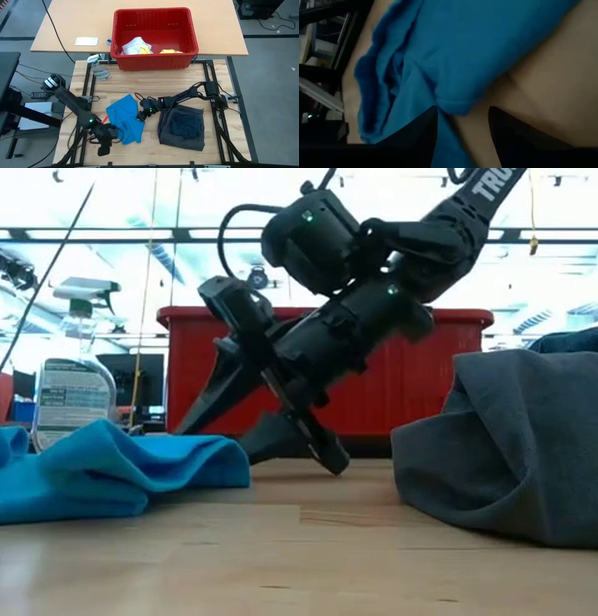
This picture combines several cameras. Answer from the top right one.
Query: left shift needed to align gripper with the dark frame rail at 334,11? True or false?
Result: True
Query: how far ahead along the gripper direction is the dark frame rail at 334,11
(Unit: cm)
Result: Approx. 23.7 cm
